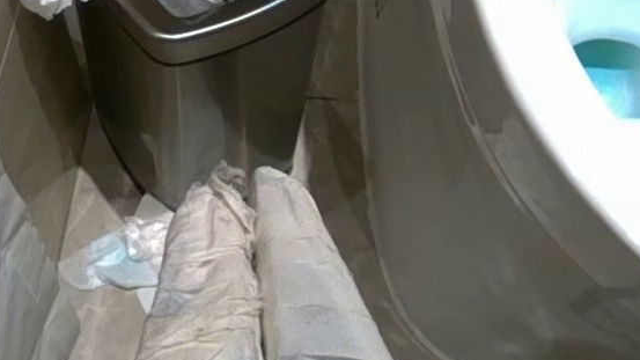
Query: Quick one: depth of the spot at (118,80)? Measure in cm.
Result: 68.3 centimetres.
Query: How much distance separates the camera from the spot at (413,306)? Measure in cm.
Result: 80.5 centimetres.
Query: distance camera the spot at (478,104)
Measure in cm.
Result: 46.9 centimetres.
Query: Say how far the spot at (36,94) is from the spot at (118,80). Measure in cm.
Result: 8.0 centimetres.
Query: how far between the spot at (612,85) and the spot at (413,306)
Measure in cm.
Result: 27.7 centimetres.
Query: Would you say the spot at (491,337) lies more than 40 centimetres from where the camera is?
Result: Yes.
